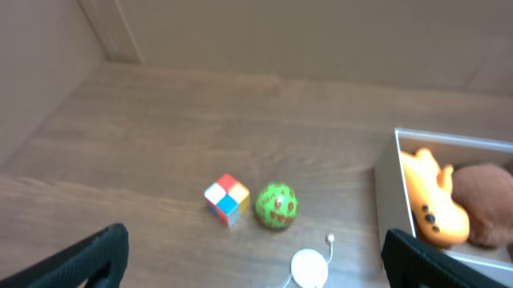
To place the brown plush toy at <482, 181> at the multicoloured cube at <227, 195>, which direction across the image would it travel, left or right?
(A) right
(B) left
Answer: (B)
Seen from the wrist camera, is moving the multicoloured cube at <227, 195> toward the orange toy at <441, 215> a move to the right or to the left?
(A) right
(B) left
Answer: (A)
